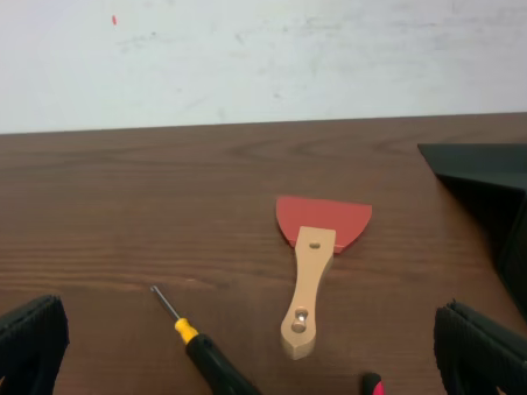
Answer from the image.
If the screwdriver at column 223, row 376 were nudged slightly to the right in the image, would the gap between it and the orange-bladed scraper at column 322, row 224 in the photo shrink?
Answer: Yes
A person faces the camera. To push the screwdriver at column 223, row 376 toward the orange-bladed scraper at column 322, row 224, which way should they slide it, their right or left?
Answer: Left
Would a line sliding down from the top of the photo reach the screwdriver at column 223, row 376 before the orange-bladed scraper at column 322, row 224?
Answer: No
To make 'the orange-bladed scraper at column 322, row 224 is ___ the camera than the screwdriver at column 223, row 376' false, which would you put in the blank, farther from or closer to?
Answer: Closer to
If you ran a tape measure from the lens to each object, which of the screwdriver at column 223, row 376 or the orange-bladed scraper at column 322, row 224 would give the larger reading?
Answer: The orange-bladed scraper
After a quarter turn clockwise of the image, which of the screwdriver at column 223, row 376 or the orange-bladed scraper at column 322, row 224 lies closer to the right edge?
Answer: The orange-bladed scraper
